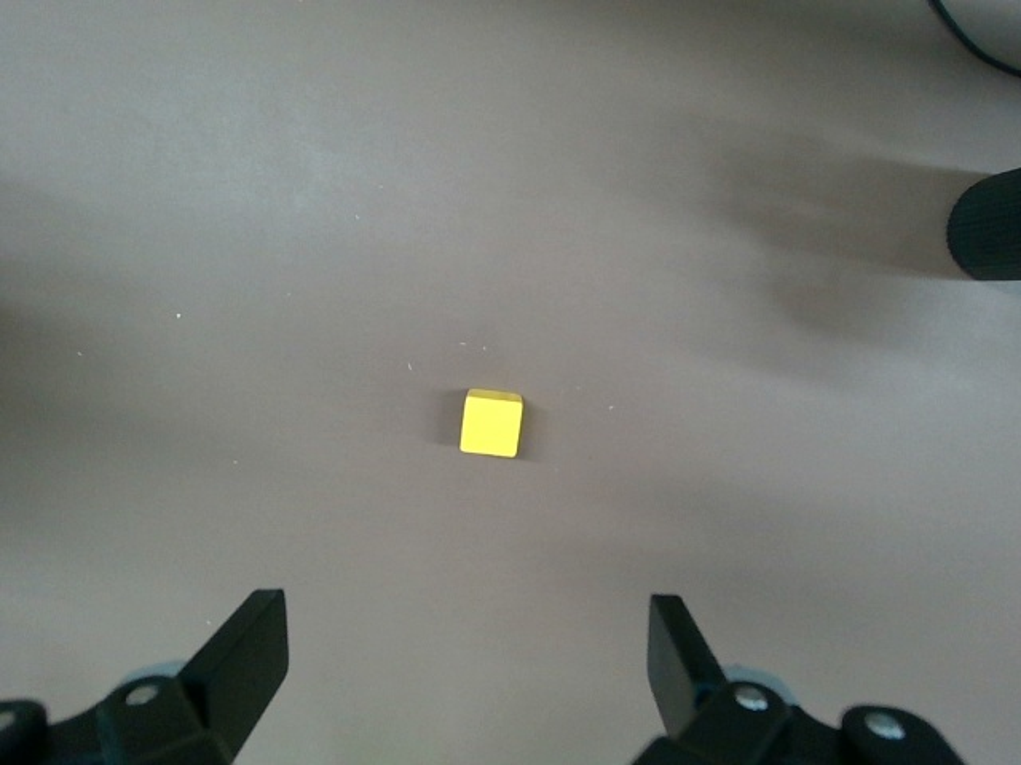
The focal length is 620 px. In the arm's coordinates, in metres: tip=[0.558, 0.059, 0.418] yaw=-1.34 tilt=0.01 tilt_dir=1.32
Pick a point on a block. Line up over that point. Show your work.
Block: at (492, 421)
Where the gripper would land: (501, 406)
Offset right in the image ≈ -0.008 m
Offset up in the image ≈ -0.012 m
Image right, in the arm's axes = (cos(yaw), sin(yaw)) = (cos(-1.34), sin(-1.34)) = (0.229, -0.973)
Image up, in the arm's axes = (-sin(yaw), cos(yaw)) = (0.973, 0.229)
Move = offset right × image right + offset up × image up = -0.008 × (0.229, -0.973) + (-0.012) × (0.973, 0.229) = (-0.014, 0.005) m
Target = tip + move = (0.558, 0.059) + (-0.014, 0.005) = (0.544, 0.064) m
Length of the move = √((-0.014)² + 0.005²) = 0.015 m
Lined up to begin with (within 0.02 m)? 0.015 < 0.02, so yes
